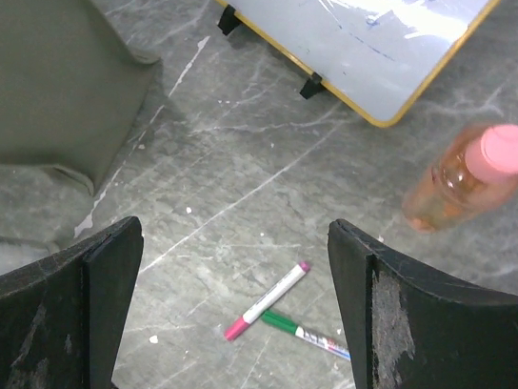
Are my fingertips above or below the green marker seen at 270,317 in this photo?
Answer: above
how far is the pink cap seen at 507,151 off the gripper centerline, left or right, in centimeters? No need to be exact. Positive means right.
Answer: +15
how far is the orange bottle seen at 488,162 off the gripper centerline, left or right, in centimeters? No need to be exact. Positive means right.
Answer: +14
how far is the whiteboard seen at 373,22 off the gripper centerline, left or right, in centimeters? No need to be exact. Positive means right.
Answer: +13
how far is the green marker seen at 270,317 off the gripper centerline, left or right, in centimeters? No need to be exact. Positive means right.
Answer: +3
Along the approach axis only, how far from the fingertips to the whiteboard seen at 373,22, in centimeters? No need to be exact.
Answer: 29
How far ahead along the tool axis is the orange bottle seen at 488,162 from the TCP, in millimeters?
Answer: 62
